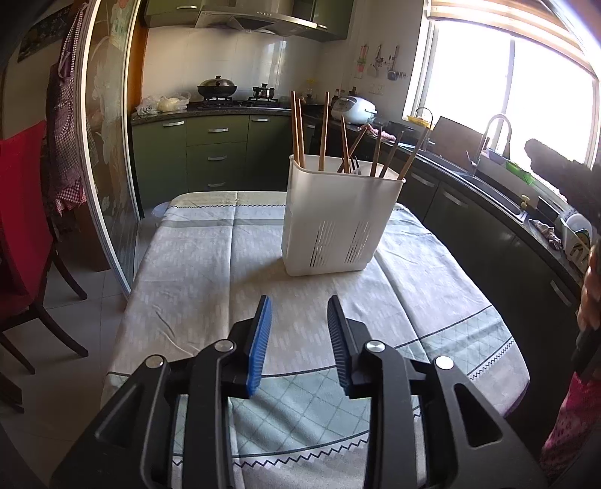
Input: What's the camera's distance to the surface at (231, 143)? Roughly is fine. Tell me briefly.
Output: I'd estimate 156 centimetres.
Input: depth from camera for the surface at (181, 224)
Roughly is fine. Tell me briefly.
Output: It's roughly 39 centimetres from the lens.
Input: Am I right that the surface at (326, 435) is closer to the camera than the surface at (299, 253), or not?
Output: Yep.
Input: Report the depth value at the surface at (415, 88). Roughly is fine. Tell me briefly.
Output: 128 centimetres.
